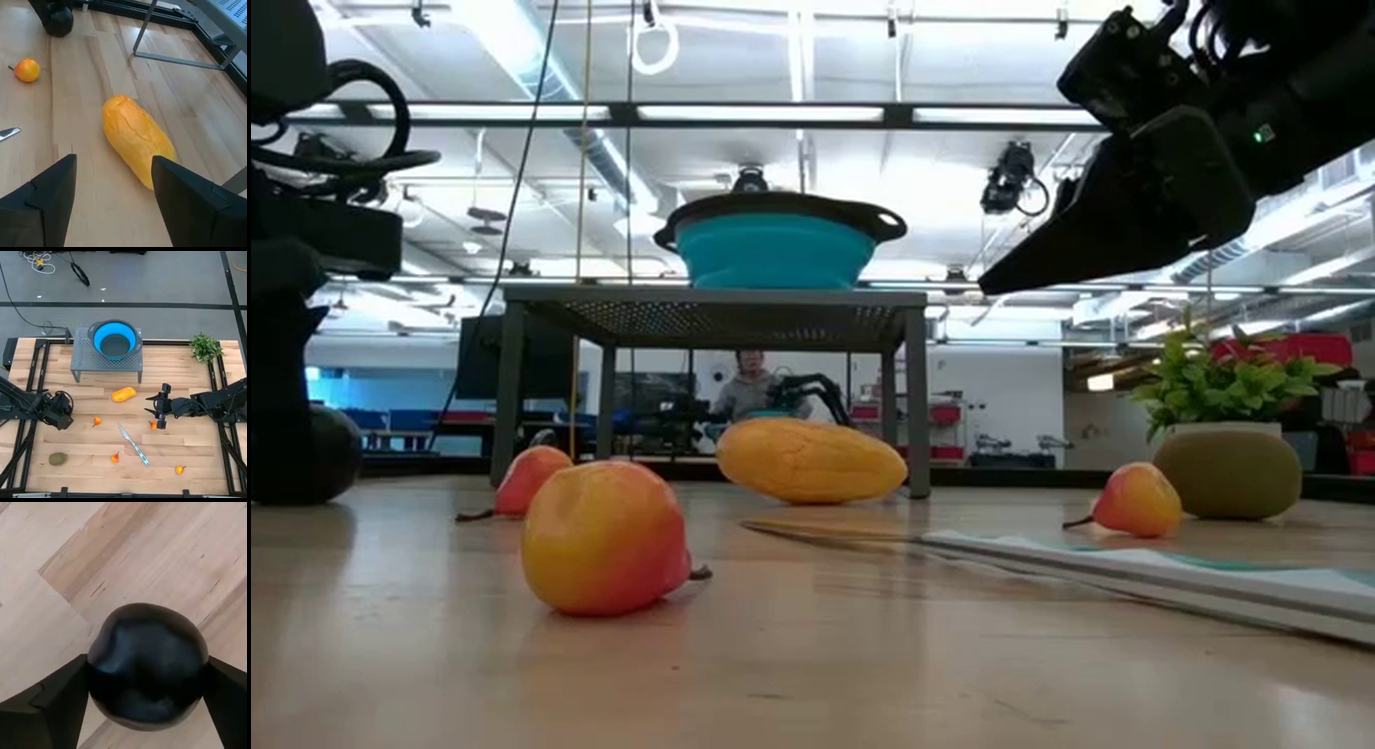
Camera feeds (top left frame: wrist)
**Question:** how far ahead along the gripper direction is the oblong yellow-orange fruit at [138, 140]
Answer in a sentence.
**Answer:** The along-axis distance from the fingertips to the oblong yellow-orange fruit at [138, 140] works out to 11.7 centimeters.

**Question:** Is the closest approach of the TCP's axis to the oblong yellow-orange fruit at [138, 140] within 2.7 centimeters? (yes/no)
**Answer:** No.

